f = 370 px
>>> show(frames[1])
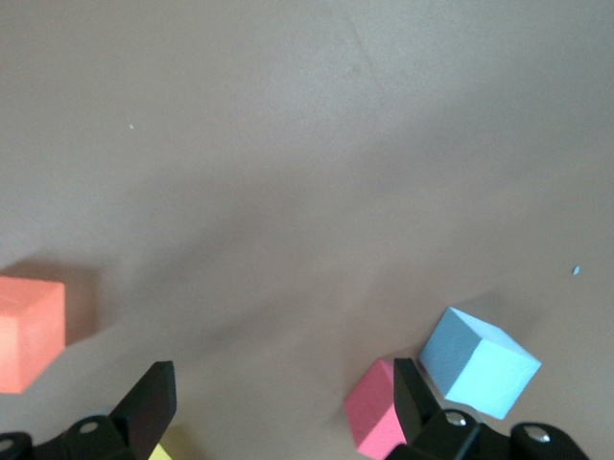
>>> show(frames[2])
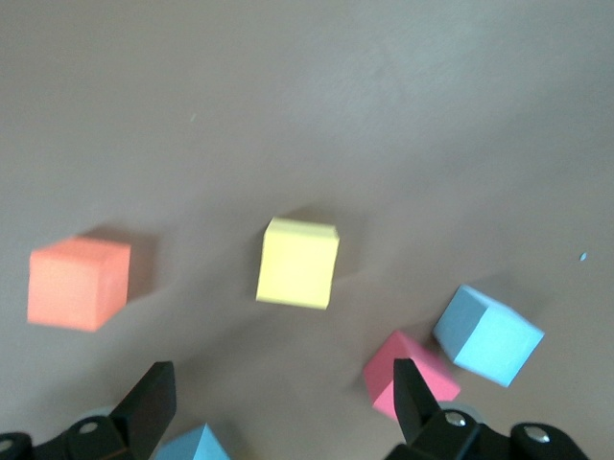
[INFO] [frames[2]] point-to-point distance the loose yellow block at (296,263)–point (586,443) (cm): 40.3
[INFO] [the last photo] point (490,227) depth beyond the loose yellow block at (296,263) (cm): 5.5
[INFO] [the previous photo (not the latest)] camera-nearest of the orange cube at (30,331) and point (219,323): orange cube at (30,331)
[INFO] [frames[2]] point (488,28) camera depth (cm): 33.3
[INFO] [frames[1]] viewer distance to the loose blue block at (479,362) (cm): 29.5
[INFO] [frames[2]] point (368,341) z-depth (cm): 39.3
